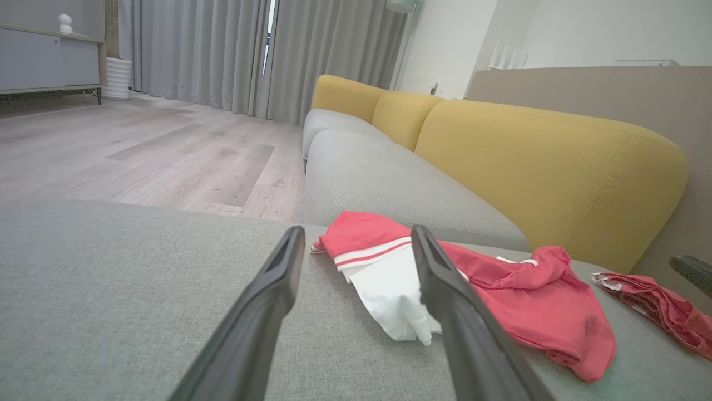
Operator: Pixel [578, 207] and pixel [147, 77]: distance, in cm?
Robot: 387.4 cm
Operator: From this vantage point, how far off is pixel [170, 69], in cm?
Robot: 288.6 cm
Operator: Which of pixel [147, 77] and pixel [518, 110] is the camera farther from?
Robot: pixel [147, 77]
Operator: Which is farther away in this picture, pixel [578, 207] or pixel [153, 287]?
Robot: pixel [578, 207]
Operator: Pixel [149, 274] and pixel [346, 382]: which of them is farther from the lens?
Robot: pixel [149, 274]
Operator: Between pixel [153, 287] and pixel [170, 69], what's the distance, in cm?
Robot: 363.6 cm
